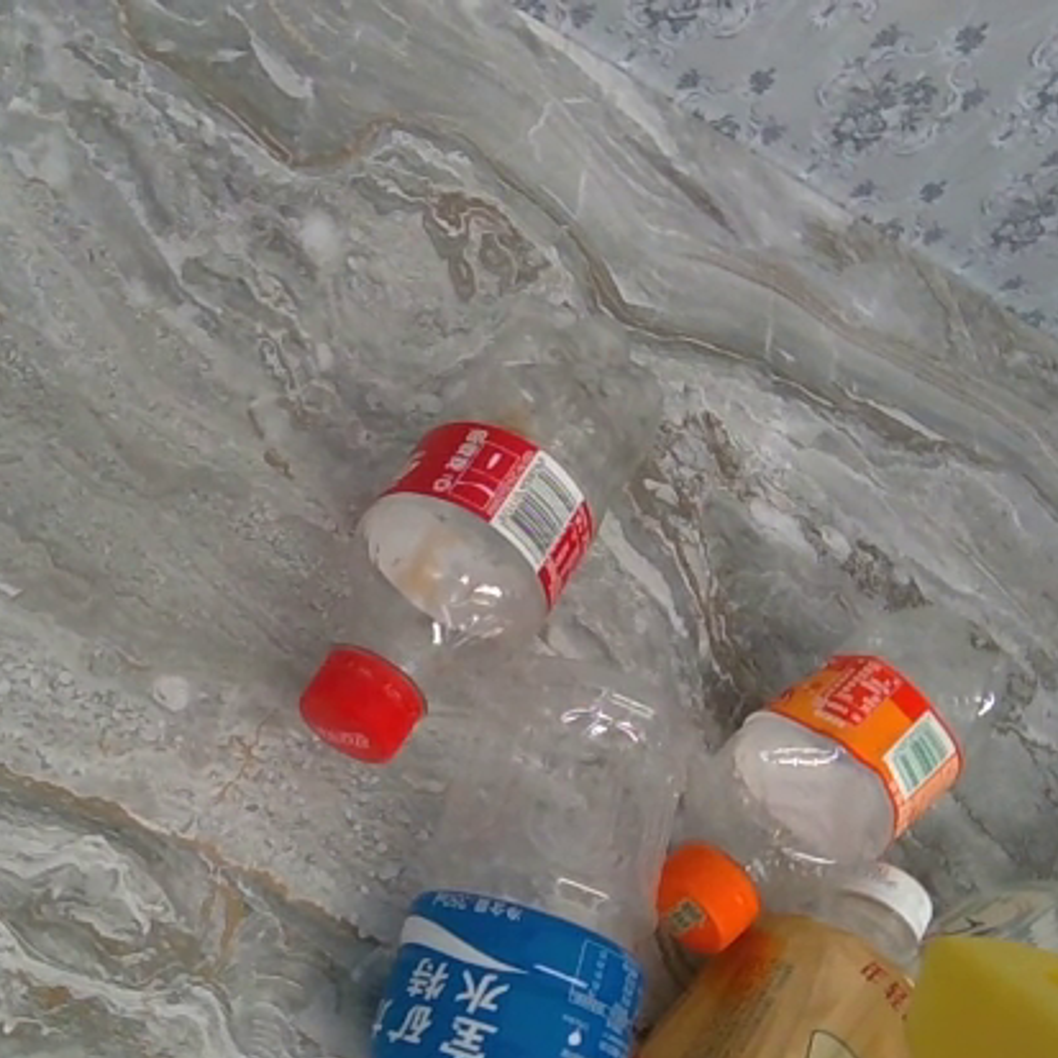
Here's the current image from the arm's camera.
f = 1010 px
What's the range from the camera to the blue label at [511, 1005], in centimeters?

~23.7 cm

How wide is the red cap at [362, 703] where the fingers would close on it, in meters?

~0.030 m

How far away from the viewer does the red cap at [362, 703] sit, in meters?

~0.261 m

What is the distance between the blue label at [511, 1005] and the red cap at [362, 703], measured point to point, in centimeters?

~8.2 cm

